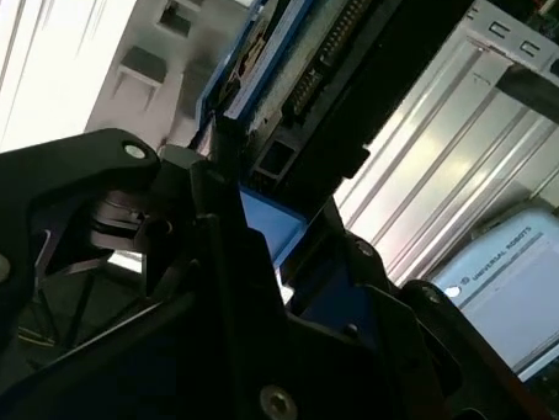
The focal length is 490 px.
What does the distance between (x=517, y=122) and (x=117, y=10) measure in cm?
39.2

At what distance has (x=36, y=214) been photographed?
81 millimetres

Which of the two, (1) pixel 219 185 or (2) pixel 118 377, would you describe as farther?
(1) pixel 219 185

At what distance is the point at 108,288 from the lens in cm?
159.1

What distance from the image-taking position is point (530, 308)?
59.6 centimetres

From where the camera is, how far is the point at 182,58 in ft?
1.377

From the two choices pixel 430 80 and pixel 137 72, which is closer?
pixel 137 72

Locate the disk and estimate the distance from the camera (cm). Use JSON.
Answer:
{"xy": [334, 38], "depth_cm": 11.8}

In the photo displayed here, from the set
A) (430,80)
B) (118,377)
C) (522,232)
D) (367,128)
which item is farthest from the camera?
(522,232)

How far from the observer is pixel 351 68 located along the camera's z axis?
0.117m

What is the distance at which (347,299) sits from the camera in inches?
4.47

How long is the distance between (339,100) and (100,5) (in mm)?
351

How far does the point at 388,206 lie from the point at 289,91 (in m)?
0.426

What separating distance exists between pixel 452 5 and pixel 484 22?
0.180 m

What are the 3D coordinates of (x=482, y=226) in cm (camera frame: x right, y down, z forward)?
(22.0, 1.7, 55.4)

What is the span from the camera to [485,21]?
0.868ft

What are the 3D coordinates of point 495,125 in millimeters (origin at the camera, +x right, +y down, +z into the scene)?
(211, -84, 496)

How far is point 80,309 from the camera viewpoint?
1.540 meters
